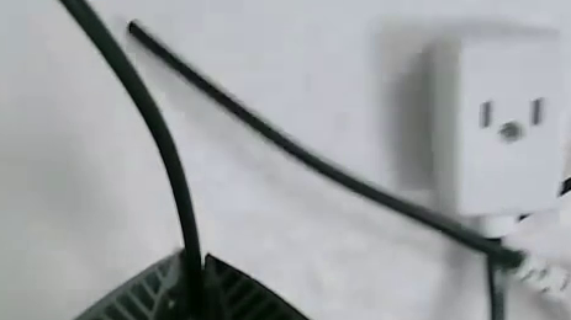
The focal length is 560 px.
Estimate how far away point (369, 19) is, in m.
0.150
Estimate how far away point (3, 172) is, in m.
0.171
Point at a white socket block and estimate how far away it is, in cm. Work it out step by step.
Position in the image: (497, 75)
Edges: (498, 27), (498, 214)
Size in the image = 214 − 27 = 187 px
Real size ≈ 5.0 cm
Distance from the camera = focal length × real size ÷ size in the image = 560 × 5.0 ÷ 187 = 15.0 cm
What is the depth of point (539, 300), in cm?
17.1
